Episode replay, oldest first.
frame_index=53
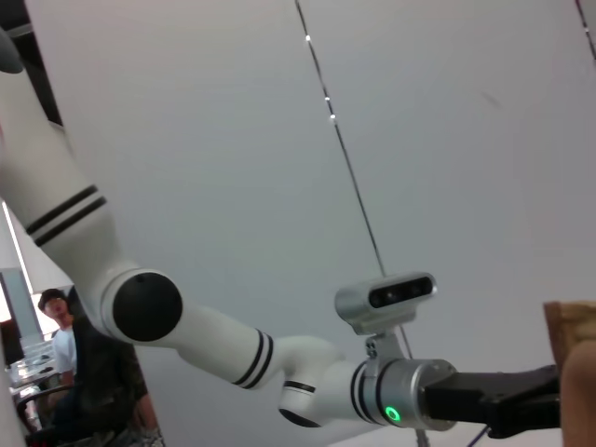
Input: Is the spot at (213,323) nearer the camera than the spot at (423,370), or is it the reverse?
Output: The spot at (423,370)
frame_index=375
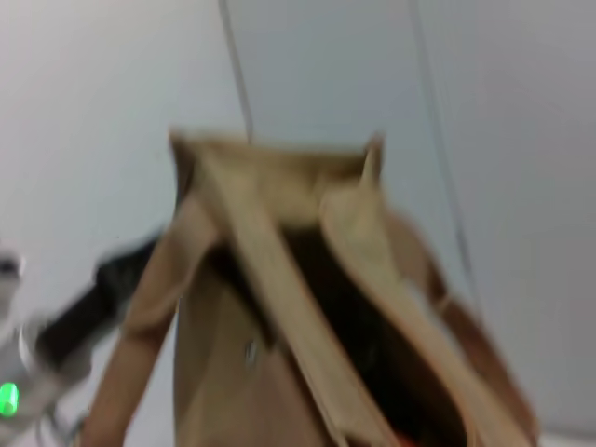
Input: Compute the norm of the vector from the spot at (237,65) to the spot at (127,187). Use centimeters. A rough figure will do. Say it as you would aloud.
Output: Twenty-six centimetres
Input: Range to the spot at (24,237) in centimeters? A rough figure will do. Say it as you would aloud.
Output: Seventy-four centimetres
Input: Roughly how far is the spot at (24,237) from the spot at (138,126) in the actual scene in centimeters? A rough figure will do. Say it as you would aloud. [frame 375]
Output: Twenty-two centimetres
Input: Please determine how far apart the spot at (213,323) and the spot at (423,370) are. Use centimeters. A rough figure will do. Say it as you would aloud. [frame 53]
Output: Twenty centimetres
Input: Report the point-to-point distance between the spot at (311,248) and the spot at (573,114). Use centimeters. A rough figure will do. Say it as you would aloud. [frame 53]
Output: Forty-three centimetres
